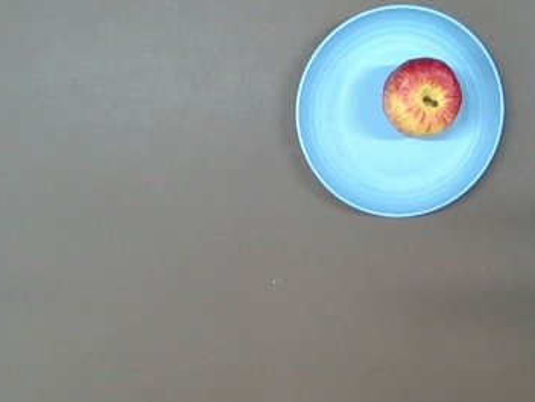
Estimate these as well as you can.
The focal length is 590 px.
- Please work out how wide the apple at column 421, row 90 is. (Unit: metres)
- 0.071 m
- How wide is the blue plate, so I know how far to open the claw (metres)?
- 0.199 m
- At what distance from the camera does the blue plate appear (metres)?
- 0.593 m
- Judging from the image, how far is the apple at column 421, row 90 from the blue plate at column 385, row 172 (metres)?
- 0.099 m
